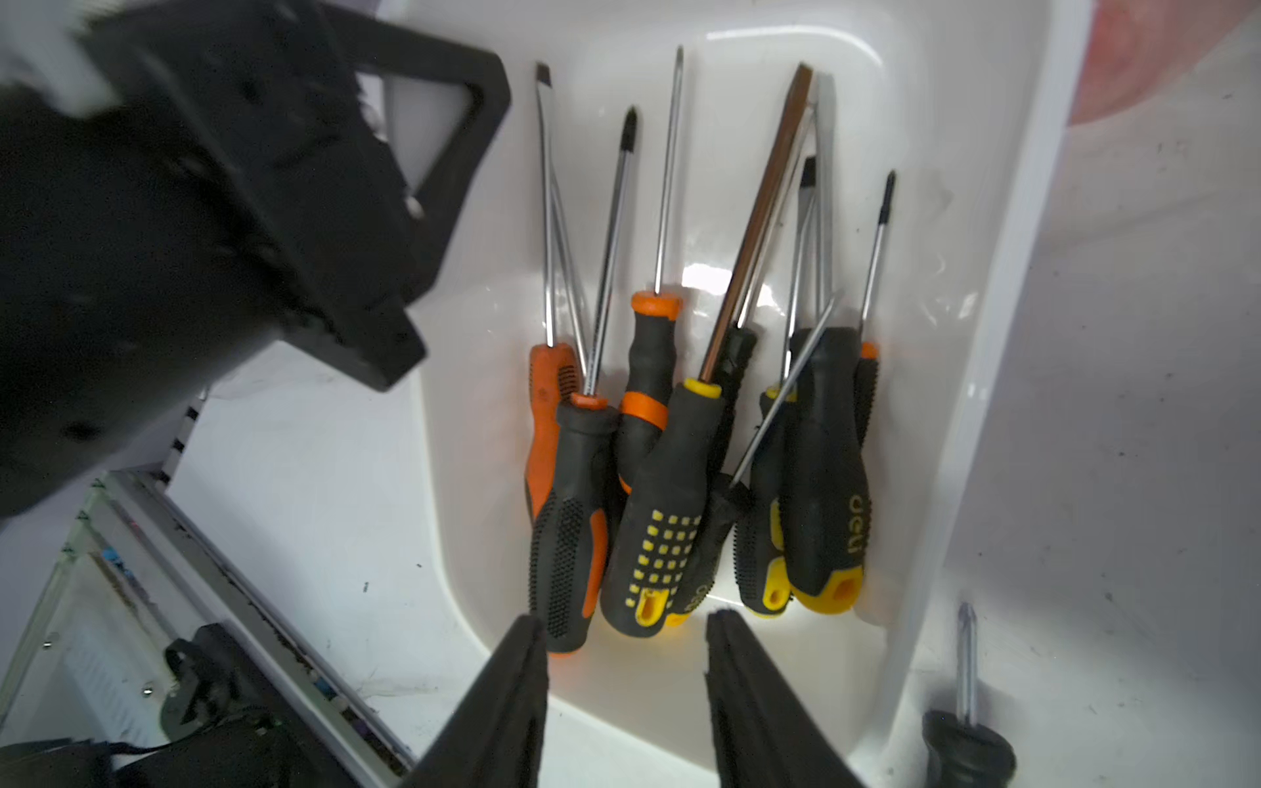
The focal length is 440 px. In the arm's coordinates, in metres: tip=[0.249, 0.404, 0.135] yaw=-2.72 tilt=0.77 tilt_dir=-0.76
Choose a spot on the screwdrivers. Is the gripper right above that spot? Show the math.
Screwdrivers: at (654, 511)
Going straight down, the gripper lands at: (702, 578)
Error right in the picture ≈ -0.011 m
Error up in the picture ≈ 0.024 m
Picture right, in the arm's axes = (cos(yaw), sin(yaw)) = (cos(-2.72), sin(-2.72)) = (-0.912, -0.409)
Picture up, in the arm's axes = (-sin(yaw), cos(yaw)) = (0.409, -0.912)
Move = error right × picture right + error up × picture up = -0.011 × (-0.912, -0.409) + 0.024 × (0.409, -0.912) = (0.020, -0.017) m
New position = tip + move = (0.249, 0.404) + (0.020, -0.017) = (0.269, 0.387) m
Distance to move = √(0.020² + (-0.017)²) = 0.026 m
Lined up (within 0.02 m)? 0.026 ≥ 0.02, so no
